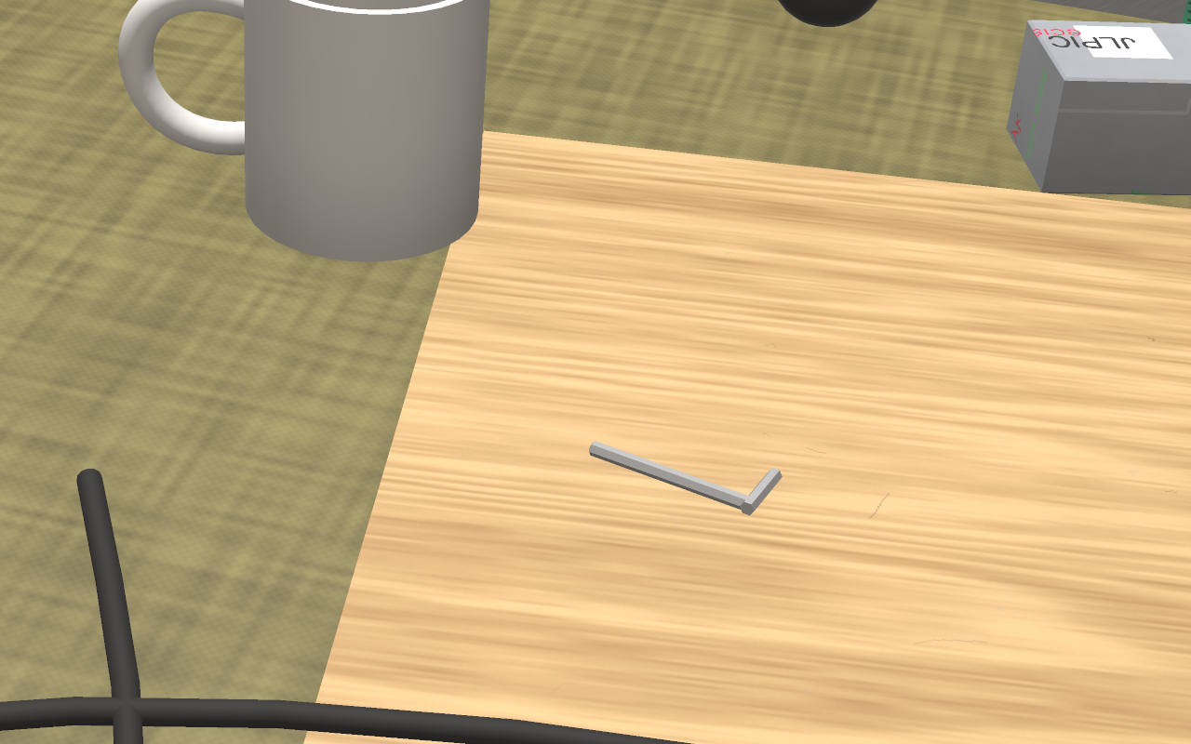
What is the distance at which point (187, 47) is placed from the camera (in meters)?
0.778

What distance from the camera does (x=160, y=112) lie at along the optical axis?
67.4 centimetres

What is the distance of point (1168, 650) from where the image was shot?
54.4cm

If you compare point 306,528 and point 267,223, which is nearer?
point 306,528

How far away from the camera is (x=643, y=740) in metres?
0.494

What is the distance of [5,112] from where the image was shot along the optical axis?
0.728 meters

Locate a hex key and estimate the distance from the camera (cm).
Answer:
[689, 480], 58.1 cm

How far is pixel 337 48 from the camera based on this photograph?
630 mm

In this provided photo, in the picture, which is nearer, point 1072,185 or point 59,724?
point 59,724

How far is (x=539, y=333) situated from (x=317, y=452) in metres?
0.083

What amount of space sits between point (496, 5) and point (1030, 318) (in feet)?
0.833

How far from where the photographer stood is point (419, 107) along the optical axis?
0.644 meters

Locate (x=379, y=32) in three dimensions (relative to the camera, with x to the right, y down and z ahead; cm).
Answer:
(-5.9, -9.2, 62.7)

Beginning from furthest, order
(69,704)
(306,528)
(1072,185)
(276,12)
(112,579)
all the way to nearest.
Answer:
(1072,185) → (276,12) → (306,528) → (112,579) → (69,704)

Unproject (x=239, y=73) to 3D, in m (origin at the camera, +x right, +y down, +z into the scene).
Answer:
(-0.118, -0.099, 0.765)

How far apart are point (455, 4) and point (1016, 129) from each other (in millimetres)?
217

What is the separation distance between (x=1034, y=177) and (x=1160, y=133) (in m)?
0.042

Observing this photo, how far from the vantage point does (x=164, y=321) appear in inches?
24.92
